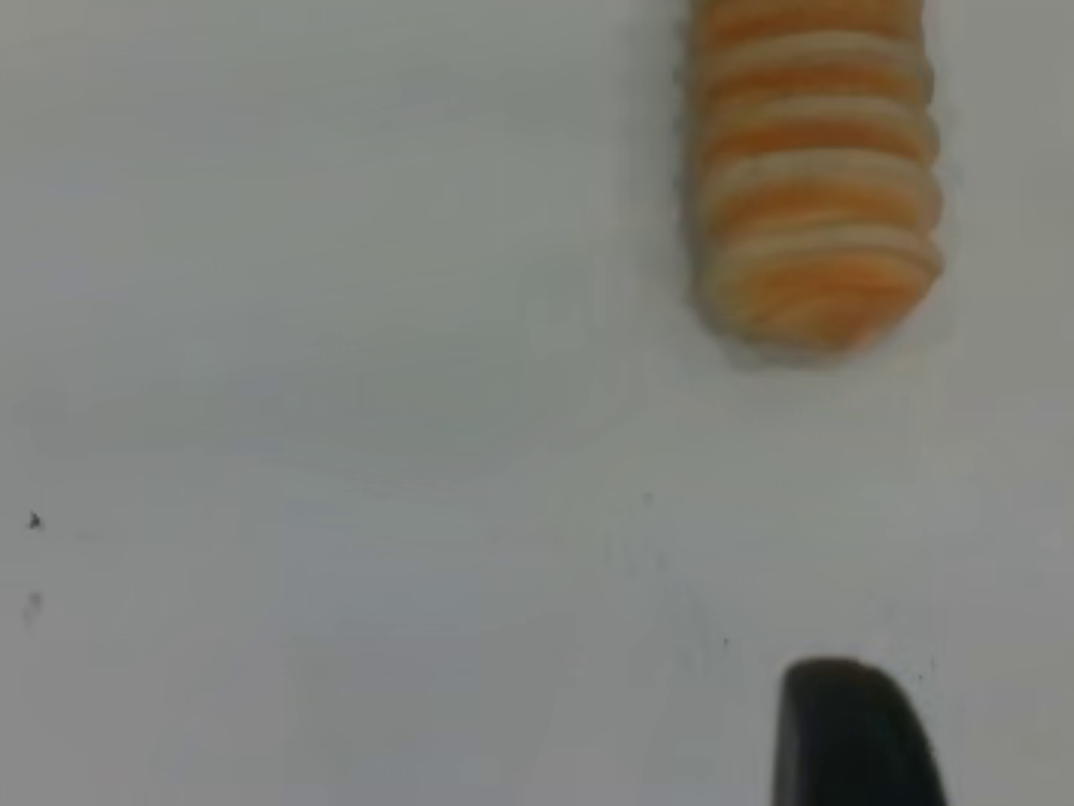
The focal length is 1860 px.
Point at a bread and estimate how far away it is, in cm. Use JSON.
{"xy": [813, 141], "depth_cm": 47.5}
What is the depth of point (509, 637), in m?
0.46
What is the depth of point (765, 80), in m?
0.49
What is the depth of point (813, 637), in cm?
46.0
